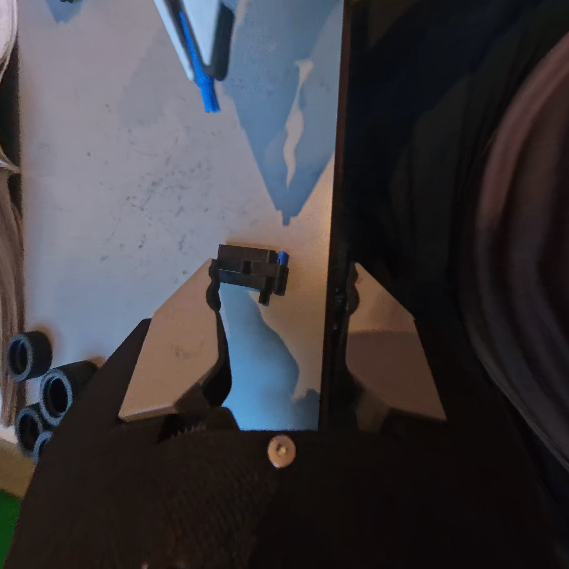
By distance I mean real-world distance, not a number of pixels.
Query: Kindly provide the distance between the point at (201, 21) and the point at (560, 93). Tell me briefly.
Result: Looks like 161 millimeters.
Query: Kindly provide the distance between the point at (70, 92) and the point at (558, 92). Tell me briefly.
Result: Looks like 350 millimeters.
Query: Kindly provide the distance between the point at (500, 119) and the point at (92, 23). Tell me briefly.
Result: Looks like 349 millimeters.
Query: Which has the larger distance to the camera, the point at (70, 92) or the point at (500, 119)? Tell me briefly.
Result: I'd go with the point at (70, 92).
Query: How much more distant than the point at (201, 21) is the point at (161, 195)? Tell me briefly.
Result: My estimate is 111 millimeters.
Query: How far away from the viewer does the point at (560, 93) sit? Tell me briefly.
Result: Approximately 113 millimeters.
